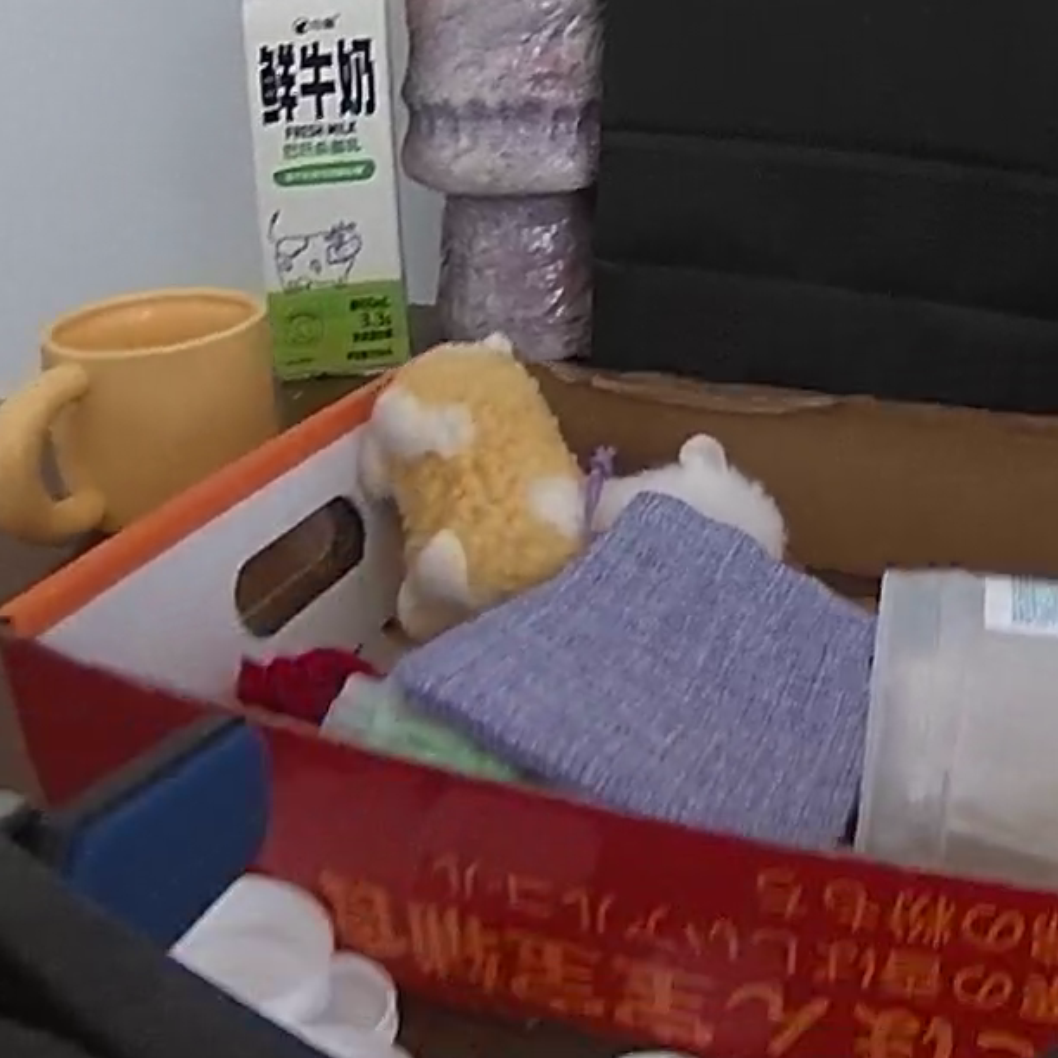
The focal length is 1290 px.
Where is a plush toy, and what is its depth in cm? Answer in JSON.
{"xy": [702, 476], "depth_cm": 39.6}
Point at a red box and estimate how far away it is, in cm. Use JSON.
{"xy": [500, 898], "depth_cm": 23.0}
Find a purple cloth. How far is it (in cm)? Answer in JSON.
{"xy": [683, 678], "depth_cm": 32.2}
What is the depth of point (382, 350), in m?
0.660
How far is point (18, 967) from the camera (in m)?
0.064
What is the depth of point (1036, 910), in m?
0.194
